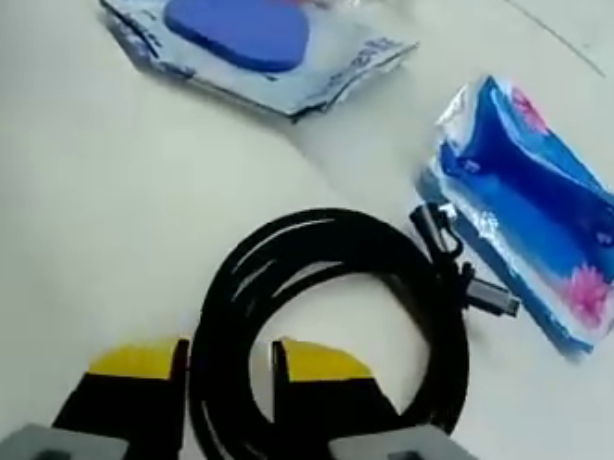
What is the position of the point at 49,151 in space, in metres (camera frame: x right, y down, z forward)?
(-0.134, -0.038, 0.169)

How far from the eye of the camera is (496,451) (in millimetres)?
128

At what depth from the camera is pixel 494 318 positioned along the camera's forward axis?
0.157m

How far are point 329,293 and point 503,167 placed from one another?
4.35 inches

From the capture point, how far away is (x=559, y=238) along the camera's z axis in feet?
0.561

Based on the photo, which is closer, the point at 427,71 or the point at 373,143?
the point at 373,143

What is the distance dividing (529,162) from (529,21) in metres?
0.243

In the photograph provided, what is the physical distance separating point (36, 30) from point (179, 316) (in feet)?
0.850

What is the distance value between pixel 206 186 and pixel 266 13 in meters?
0.137

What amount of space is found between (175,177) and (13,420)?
13.1cm

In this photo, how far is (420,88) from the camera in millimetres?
224

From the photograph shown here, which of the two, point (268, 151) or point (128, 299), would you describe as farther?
point (268, 151)

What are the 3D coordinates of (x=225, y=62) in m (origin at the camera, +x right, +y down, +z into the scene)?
(-0.045, -0.097, 0.208)

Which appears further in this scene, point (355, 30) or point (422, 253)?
point (355, 30)

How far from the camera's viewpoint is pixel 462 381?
0.130m

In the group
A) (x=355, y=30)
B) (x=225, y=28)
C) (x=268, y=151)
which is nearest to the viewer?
(x=268, y=151)

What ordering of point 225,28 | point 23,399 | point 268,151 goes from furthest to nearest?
point 225,28 → point 268,151 → point 23,399

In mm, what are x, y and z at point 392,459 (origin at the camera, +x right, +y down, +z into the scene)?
(19, 45, 67)

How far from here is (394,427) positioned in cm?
7.9

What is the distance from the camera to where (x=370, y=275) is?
16.1 cm

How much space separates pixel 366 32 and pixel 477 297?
0.179m

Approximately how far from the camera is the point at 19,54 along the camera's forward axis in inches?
8.09

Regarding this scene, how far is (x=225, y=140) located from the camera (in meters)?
0.186
